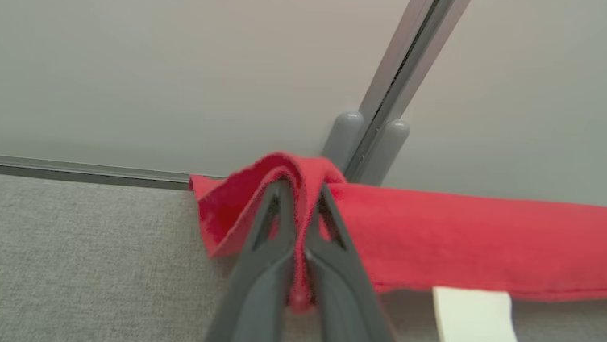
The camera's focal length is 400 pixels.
Pixel (200, 268) is less than 30 centimetres from camera, true? Answer: Yep
Pixel (247, 318) is less than 17 centimetres from camera, true? Answer: Yep
Pixel (86, 277) is less than 7 centimetres from camera, true? Answer: Nope
Pixel (240, 297) is less than 3 centimetres from camera, true? Answer: Nope
